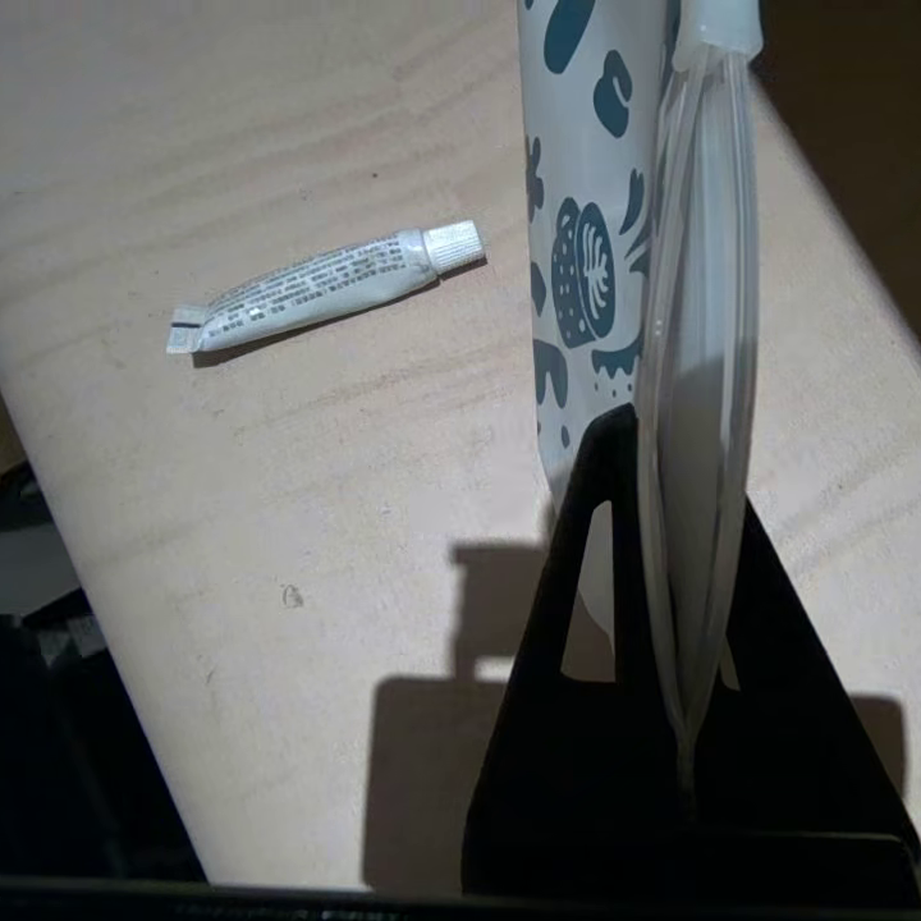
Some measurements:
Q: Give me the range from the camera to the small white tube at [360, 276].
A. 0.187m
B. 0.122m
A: A
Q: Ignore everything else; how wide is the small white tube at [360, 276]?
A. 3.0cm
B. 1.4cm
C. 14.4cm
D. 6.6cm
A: B
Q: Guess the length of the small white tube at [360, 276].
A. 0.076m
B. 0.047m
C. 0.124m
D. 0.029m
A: A
